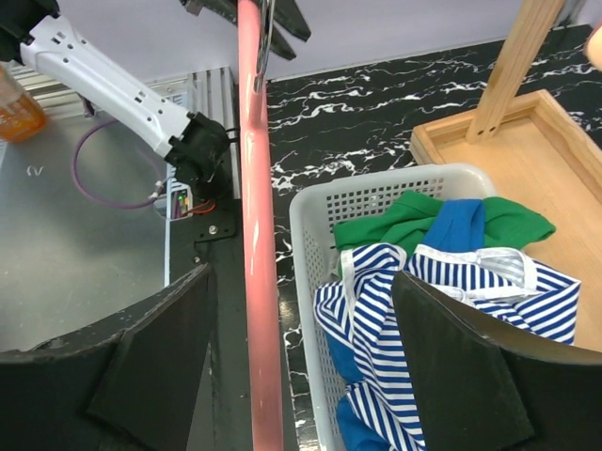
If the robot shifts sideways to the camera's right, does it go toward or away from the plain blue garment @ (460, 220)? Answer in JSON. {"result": "toward"}
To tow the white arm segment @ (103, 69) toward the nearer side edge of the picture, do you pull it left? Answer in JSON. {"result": "yes"}
